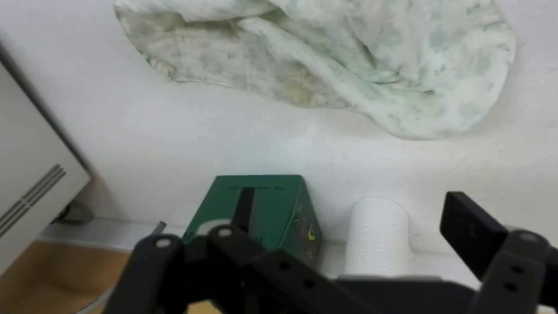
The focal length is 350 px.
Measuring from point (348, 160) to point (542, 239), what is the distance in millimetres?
258

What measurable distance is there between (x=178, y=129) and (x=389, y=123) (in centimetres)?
24.5

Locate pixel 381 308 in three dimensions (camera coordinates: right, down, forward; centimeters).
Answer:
(2.5, 3.7, 8.3)

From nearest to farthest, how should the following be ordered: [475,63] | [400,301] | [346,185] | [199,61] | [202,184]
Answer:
[400,301] → [475,63] → [199,61] → [346,185] → [202,184]

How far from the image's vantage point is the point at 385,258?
1.138ft

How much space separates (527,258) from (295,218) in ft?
0.892

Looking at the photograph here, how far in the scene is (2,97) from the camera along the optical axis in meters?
0.402

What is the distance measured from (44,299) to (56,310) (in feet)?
0.121

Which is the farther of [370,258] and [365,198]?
[365,198]

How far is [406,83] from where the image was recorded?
0.277m

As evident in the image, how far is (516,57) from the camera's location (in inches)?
10.08

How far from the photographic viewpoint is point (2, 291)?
57.3 cm

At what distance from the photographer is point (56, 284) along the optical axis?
1.814 ft

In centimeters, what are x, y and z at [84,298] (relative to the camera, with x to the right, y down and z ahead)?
(-29.1, 21.2, 52.1)

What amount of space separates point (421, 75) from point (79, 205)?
0.577 meters

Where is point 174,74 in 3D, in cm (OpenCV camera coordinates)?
(-10.4, -8.3, 35.1)

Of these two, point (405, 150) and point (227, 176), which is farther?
point (227, 176)

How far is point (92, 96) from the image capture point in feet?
1.350

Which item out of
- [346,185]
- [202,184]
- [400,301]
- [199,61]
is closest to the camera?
[400,301]

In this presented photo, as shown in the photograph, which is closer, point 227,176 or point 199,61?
point 199,61

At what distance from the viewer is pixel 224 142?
403mm

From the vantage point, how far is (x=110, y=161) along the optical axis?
0.489m

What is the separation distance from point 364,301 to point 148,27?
1.029 ft
